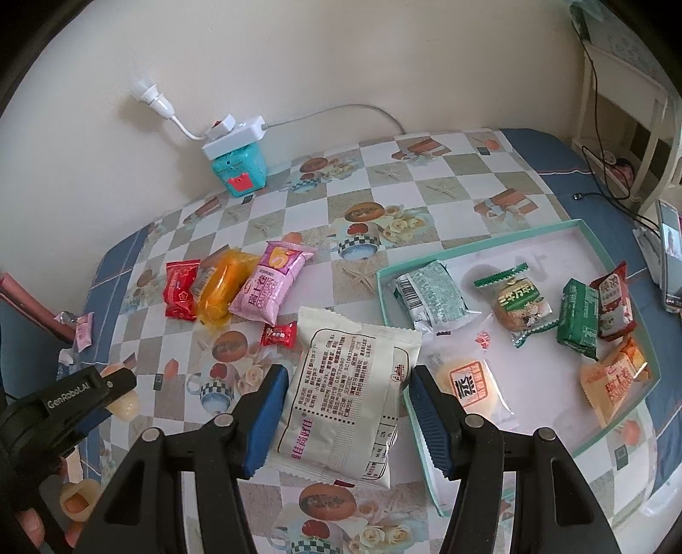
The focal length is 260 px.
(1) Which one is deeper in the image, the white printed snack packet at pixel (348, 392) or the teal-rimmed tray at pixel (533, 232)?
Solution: the teal-rimmed tray
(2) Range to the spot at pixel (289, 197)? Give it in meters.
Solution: 0.402 m
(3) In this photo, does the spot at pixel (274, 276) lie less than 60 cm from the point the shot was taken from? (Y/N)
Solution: Y
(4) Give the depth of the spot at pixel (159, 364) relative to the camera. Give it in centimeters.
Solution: 30.2 cm
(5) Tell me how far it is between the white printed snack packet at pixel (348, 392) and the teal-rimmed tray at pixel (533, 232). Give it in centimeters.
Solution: 28.4 cm
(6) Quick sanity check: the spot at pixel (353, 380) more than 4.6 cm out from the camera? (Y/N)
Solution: Y
